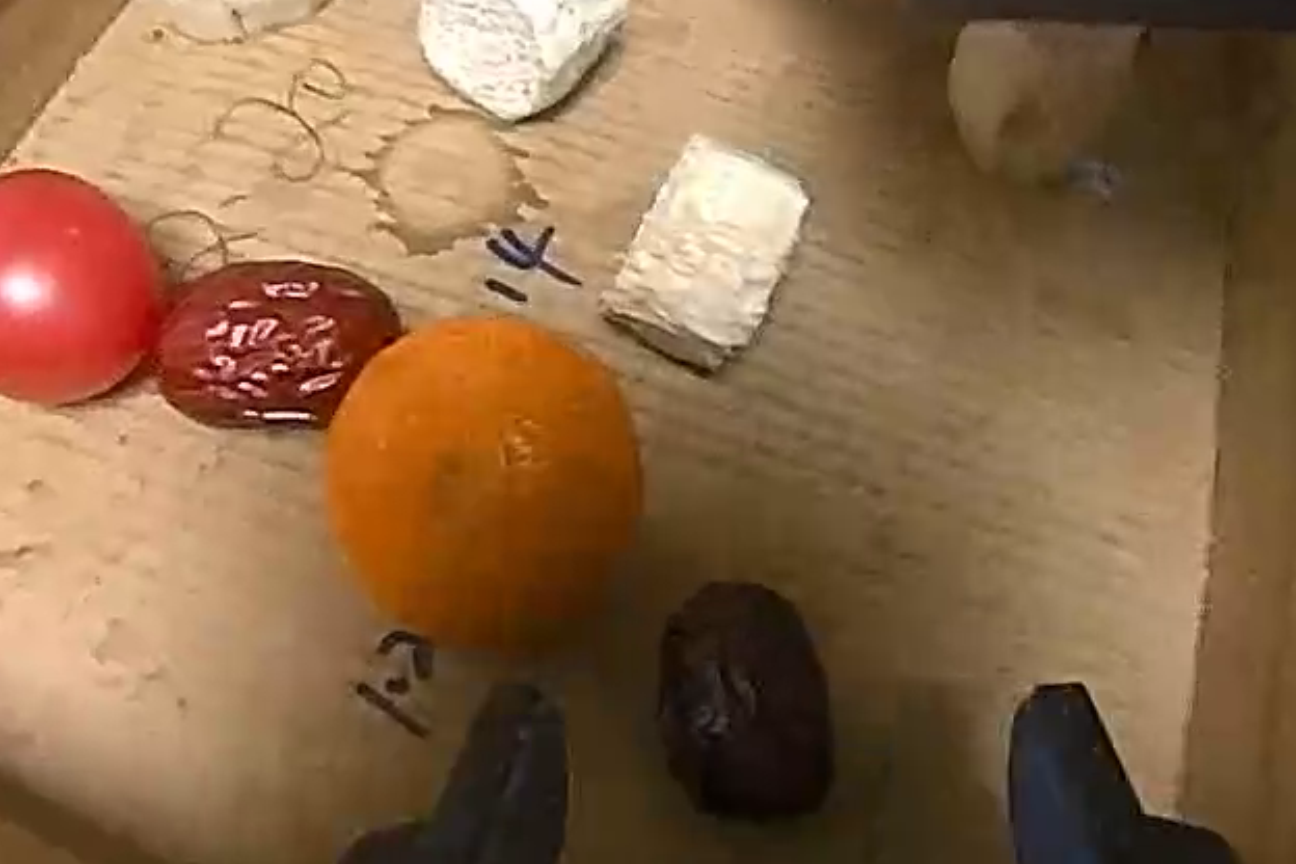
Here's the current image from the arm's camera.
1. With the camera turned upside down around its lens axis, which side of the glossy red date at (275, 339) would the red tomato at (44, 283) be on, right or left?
Right
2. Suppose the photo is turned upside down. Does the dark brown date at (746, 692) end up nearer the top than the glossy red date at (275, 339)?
Yes
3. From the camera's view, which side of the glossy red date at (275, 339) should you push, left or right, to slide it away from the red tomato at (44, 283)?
Left
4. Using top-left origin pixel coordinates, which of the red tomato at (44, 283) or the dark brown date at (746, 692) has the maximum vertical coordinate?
The dark brown date
